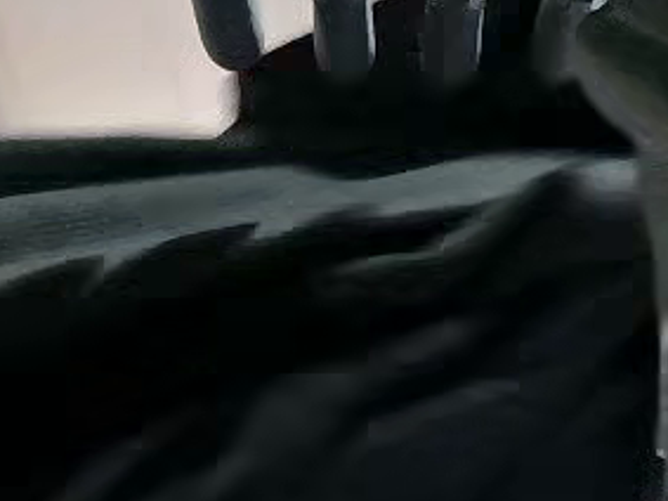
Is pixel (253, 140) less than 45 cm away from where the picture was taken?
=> Yes.
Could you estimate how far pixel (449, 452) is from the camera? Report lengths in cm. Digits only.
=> 12.2
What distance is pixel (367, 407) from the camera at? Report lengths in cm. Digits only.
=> 12.2
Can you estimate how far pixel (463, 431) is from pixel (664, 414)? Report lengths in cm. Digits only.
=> 3.7
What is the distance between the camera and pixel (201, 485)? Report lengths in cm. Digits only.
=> 11.5
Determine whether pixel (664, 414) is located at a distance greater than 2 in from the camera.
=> Yes.
